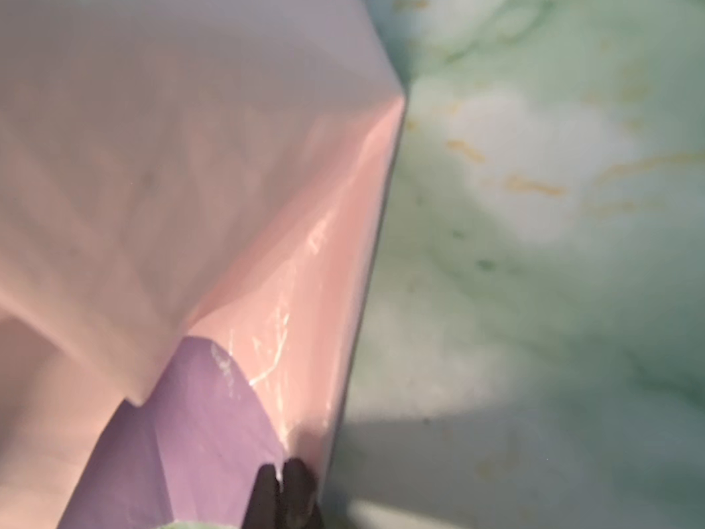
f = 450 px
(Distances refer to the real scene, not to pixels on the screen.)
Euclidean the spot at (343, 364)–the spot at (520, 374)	3.1 centimetres
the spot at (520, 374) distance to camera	6.6 centimetres
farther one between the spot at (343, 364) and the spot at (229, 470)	The spot at (229, 470)
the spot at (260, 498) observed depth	7.9 centimetres
